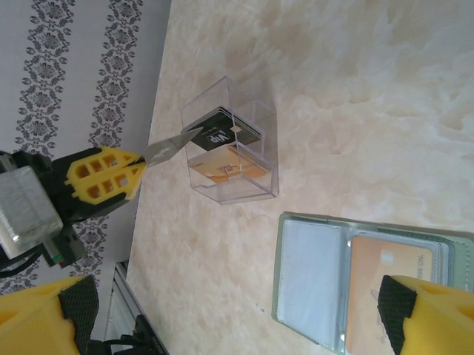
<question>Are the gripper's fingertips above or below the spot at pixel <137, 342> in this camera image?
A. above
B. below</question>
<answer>A. above</answer>
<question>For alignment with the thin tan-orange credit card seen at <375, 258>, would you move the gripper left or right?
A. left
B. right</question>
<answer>B. right</answer>
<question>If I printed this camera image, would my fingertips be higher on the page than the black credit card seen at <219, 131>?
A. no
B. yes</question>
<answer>A. no</answer>
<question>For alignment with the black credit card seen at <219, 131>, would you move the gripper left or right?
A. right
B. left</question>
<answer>B. left</answer>
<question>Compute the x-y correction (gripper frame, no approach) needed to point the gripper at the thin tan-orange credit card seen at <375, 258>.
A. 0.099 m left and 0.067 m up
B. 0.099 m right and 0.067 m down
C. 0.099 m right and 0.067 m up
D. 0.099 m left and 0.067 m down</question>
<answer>B. 0.099 m right and 0.067 m down</answer>
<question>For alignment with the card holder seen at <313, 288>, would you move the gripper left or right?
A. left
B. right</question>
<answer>B. right</answer>
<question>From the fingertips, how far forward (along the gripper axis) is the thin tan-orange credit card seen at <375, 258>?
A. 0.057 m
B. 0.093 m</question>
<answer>B. 0.093 m</answer>
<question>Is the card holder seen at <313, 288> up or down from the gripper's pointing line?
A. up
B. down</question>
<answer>B. down</answer>
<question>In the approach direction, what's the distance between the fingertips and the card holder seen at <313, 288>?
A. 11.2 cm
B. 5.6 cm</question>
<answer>A. 11.2 cm</answer>
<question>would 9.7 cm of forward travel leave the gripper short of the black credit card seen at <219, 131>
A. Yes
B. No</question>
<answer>A. Yes</answer>
